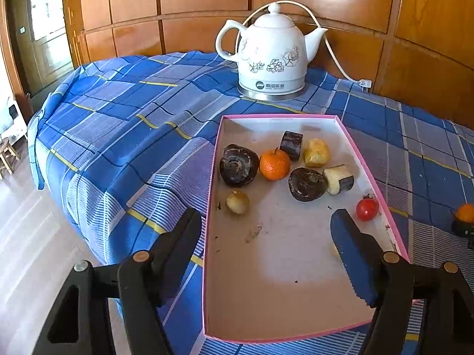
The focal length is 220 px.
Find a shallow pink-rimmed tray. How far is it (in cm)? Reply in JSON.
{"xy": [216, 160], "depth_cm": 27.5}
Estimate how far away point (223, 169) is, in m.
0.27
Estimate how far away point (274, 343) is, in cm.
12.0
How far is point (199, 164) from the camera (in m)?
0.29
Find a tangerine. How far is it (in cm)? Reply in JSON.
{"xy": [275, 164], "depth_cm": 26.2}
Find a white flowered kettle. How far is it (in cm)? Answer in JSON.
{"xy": [270, 55], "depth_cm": 39.7}
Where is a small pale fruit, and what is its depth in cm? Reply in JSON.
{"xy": [237, 202], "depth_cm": 22.8}
